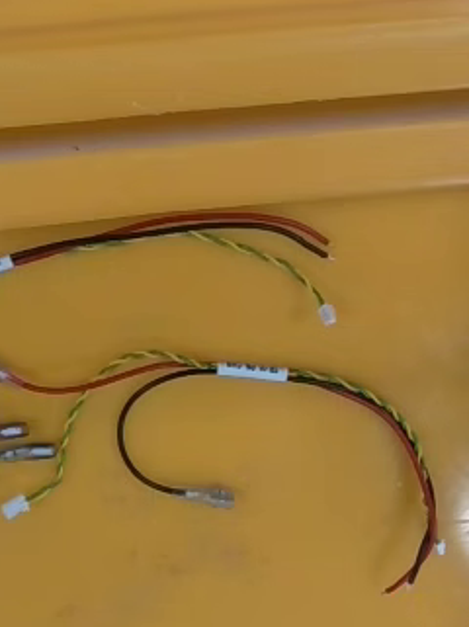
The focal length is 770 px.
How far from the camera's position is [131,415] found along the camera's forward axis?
0.838ft

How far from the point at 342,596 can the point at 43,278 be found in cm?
16.5

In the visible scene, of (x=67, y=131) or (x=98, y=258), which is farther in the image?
(x=98, y=258)

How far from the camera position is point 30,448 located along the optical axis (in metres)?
0.251

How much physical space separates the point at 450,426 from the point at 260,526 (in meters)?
0.075

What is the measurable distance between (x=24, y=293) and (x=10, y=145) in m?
0.081

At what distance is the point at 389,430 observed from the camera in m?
0.270

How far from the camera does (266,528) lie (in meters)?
0.278

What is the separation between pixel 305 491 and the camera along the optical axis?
274 millimetres

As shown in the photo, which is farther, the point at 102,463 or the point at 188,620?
the point at 188,620

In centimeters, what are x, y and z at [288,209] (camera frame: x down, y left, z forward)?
(-3.1, -1.6, 23.8)

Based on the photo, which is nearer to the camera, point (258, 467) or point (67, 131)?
point (67, 131)

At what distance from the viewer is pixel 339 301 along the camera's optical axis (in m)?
0.251

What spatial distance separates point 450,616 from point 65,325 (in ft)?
0.616

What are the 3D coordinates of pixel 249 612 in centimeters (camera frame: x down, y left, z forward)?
(11.3, -0.5, 29.0)

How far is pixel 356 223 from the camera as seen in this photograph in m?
0.243

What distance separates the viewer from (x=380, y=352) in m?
0.259

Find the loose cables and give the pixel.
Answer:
(251, 372)
